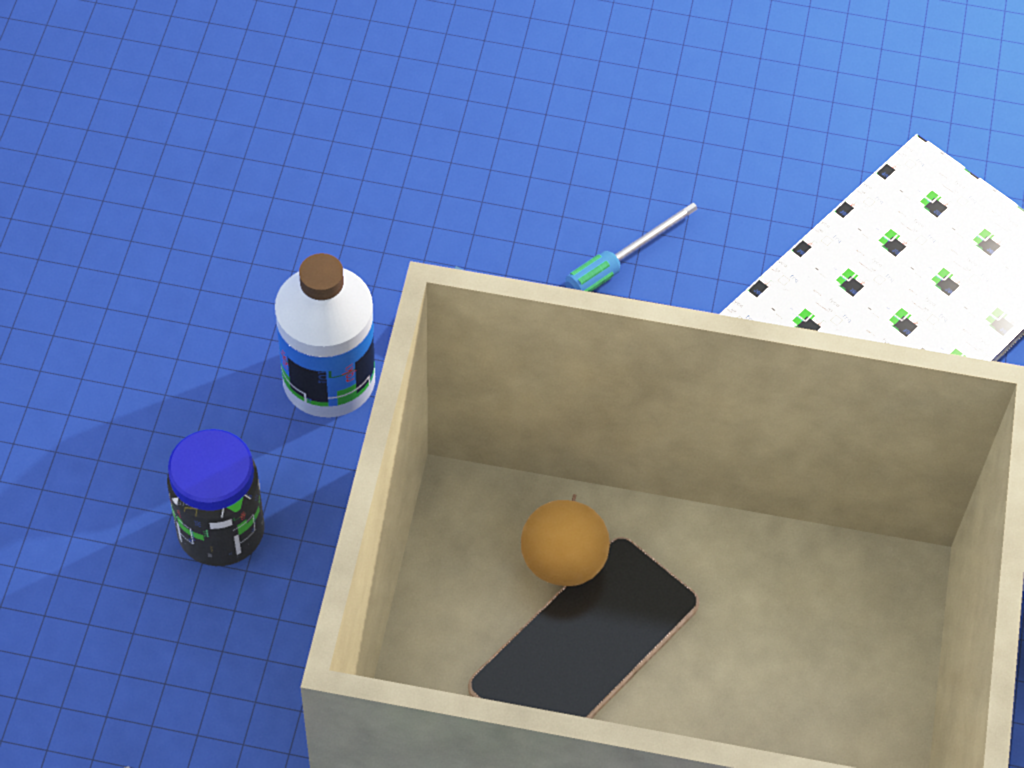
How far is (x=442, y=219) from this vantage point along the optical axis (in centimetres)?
177.3

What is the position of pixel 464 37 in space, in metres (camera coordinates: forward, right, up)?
(1.867, -0.038, 0.276)

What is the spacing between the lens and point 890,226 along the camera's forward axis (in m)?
1.76

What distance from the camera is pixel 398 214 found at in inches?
69.85

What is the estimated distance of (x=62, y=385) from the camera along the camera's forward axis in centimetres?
168.6

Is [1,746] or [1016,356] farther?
[1016,356]

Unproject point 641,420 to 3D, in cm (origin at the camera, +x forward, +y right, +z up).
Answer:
(156.9, 8.7, -2.4)

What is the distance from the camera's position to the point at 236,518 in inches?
61.37

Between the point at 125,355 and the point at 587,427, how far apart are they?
0.35 m

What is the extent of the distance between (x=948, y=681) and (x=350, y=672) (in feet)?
1.29

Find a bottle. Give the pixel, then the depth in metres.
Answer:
(326,338), 1.596 metres

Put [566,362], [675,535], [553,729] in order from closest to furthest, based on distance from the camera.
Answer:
[553,729] → [566,362] → [675,535]

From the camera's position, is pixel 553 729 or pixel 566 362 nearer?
pixel 553 729

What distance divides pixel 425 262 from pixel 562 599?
0.989 feet

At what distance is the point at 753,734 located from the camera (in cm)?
155.5

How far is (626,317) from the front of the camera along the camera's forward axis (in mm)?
1468

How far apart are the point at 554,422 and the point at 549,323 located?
0.12 meters

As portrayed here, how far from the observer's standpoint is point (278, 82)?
1.84m

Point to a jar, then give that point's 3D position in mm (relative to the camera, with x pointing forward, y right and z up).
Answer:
[215, 497], at (1534, -194, -74)
